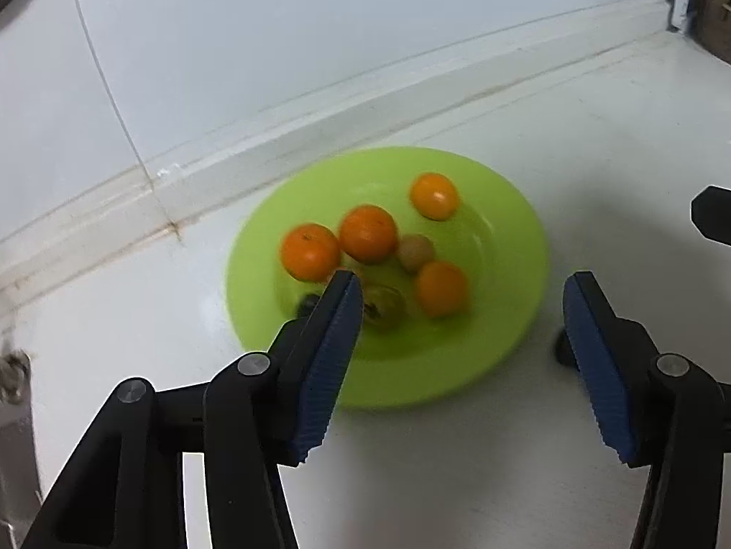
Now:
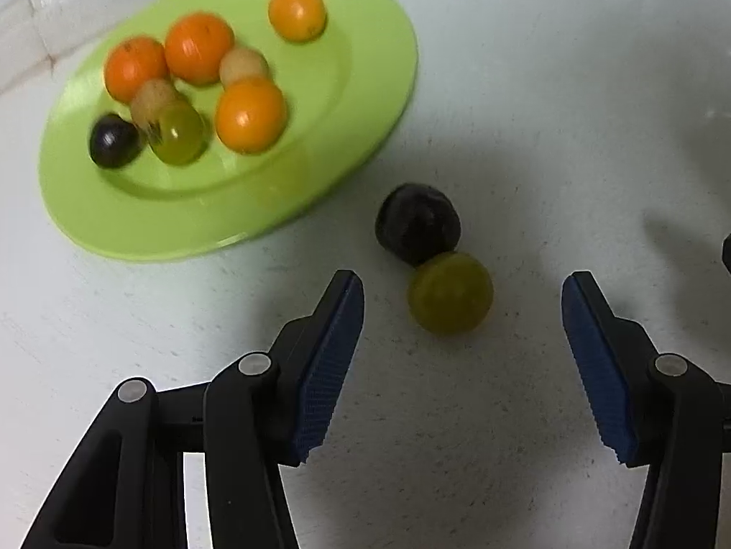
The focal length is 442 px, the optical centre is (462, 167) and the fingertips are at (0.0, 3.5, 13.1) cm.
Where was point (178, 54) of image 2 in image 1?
[356, 241]
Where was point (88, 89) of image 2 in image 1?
[255, 264]
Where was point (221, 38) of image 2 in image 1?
[390, 227]
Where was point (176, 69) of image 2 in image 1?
[351, 251]
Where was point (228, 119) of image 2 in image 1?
[430, 299]
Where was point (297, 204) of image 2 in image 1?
[491, 361]
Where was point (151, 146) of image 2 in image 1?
[364, 319]
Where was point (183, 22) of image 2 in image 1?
[354, 215]
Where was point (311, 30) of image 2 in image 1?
[451, 211]
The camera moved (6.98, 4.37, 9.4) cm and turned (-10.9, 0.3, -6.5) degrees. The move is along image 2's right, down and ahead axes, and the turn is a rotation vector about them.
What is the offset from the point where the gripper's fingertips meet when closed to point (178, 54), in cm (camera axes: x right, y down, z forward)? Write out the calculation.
Same point in image 1: (356, 241)
Lens distortion: too large to triangulate
Depth ≈ 17.8 cm
Right of the camera ≈ -13.8 cm
Down from the camera ≈ -5.5 cm
Offset = (right, down, depth) − fingertips = (-13.8, -5.5, 17.8) − (0.0, 3.5, 13.1) = (-13.8, -9.0, 4.7) cm
Between the fingers? no
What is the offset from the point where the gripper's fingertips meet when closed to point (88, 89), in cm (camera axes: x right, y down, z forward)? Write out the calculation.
Same point in image 1: (255, 264)
Lens distortion: too large to triangulate
Depth ≈ 18.3 cm
Right of the camera ≈ -21.6 cm
Down from the camera ≈ -4.5 cm
Offset = (right, down, depth) − fingertips = (-21.6, -4.5, 18.3) − (0.0, 3.5, 13.1) = (-21.6, -8.0, 5.2) cm
Between the fingers? no
